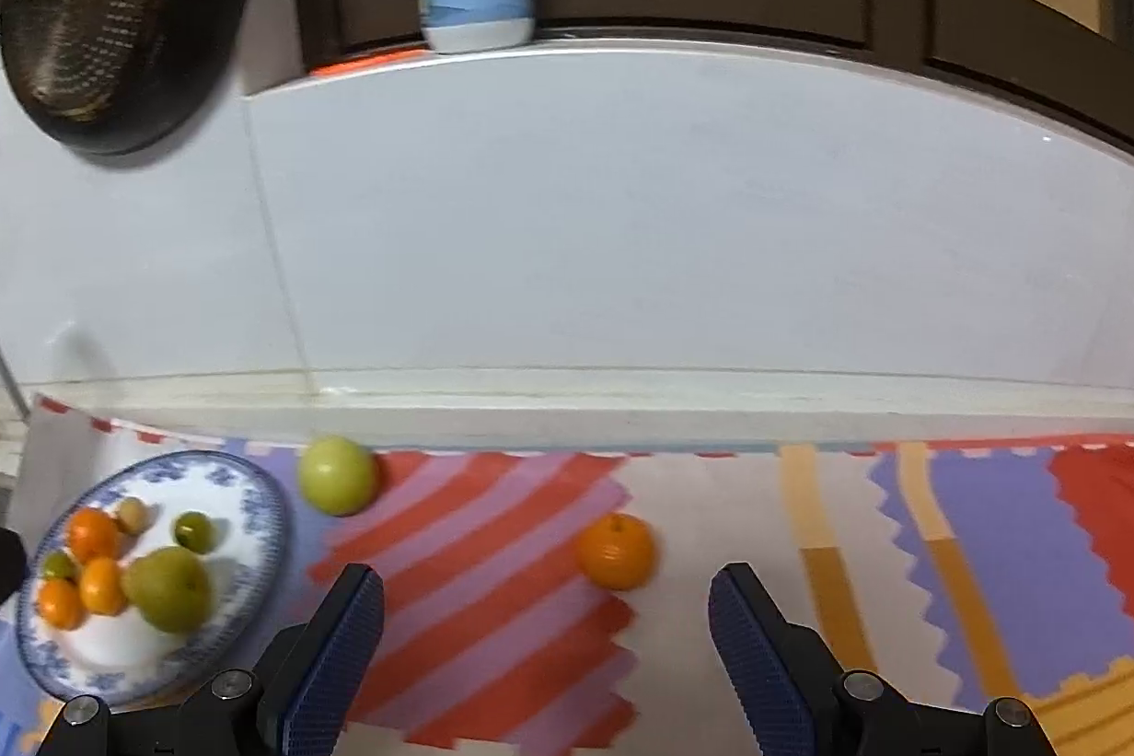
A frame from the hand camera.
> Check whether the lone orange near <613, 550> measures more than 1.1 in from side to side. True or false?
True.
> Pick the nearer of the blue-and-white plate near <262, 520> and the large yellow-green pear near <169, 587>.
The large yellow-green pear.
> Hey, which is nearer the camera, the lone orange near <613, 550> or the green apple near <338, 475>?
The lone orange.
